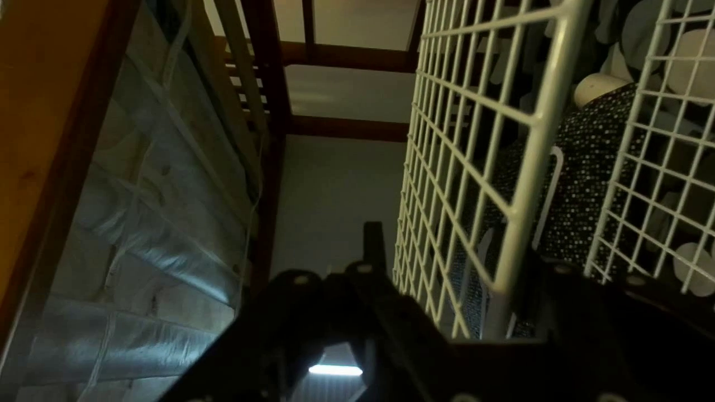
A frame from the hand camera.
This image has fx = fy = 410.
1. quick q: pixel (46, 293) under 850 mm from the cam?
yes
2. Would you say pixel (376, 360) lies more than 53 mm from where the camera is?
yes
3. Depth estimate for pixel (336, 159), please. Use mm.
Somewhere near 1640 mm.
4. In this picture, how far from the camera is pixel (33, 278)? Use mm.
Somewhere near 322 mm.
